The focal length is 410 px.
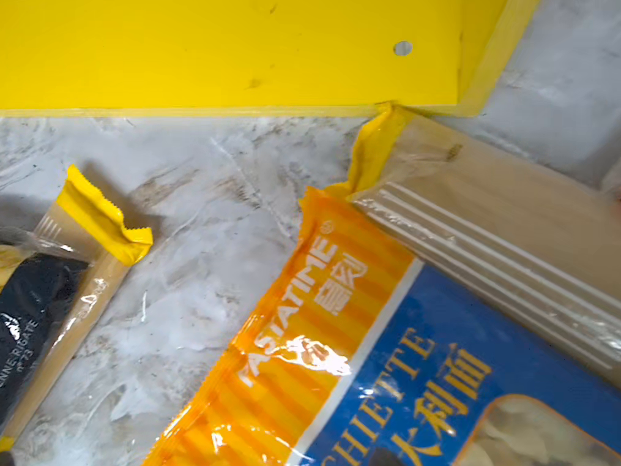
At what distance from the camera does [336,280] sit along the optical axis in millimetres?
207

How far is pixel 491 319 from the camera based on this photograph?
0.664 ft

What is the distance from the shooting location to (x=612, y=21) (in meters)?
0.28

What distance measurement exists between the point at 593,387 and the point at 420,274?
0.230ft

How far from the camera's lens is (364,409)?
0.621 feet

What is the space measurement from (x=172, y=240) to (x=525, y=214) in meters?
0.19

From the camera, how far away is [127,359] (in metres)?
0.24

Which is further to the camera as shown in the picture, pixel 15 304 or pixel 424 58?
pixel 424 58

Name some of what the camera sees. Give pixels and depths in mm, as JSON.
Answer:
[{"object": "blue-orange bag", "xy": [408, 413], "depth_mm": 187}]

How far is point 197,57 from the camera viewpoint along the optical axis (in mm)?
285

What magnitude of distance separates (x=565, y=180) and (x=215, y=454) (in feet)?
0.66

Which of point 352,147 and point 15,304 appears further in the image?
point 352,147

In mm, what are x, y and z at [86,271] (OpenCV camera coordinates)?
(-138, 22, 228)

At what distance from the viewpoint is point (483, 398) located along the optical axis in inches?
7.32

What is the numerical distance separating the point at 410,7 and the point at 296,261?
0.17m

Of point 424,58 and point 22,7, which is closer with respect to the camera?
point 424,58

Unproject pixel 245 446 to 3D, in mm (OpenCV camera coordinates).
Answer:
(-32, 93, 191)

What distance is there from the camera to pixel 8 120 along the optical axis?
30.2cm
